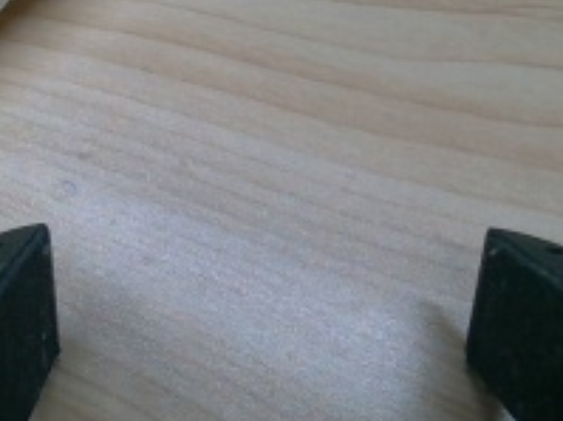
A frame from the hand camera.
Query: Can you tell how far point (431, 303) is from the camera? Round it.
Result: Approx. 4 in.
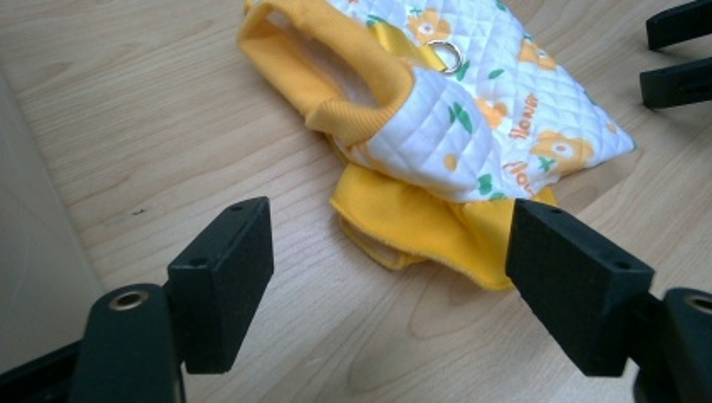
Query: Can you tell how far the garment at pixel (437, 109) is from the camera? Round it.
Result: Approx. 6 in.
